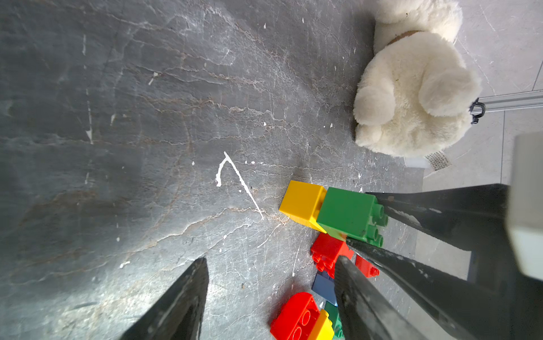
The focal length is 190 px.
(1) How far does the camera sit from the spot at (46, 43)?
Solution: 8.6 cm
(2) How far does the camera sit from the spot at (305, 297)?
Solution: 19.2 cm
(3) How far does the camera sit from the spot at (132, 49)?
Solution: 10.7 cm
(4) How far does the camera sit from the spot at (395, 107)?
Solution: 25.8 cm
